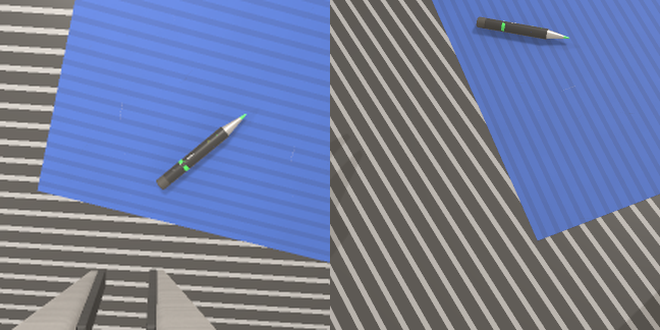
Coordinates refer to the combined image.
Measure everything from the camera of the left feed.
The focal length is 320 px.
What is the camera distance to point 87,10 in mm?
264

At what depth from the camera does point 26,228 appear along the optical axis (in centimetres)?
30.2

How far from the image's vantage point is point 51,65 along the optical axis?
27.3 cm

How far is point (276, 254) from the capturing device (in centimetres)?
31.1

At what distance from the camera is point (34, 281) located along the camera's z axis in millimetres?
313

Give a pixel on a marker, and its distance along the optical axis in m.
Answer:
[197, 154], 0.279 m

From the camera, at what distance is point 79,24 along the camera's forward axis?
0.874ft
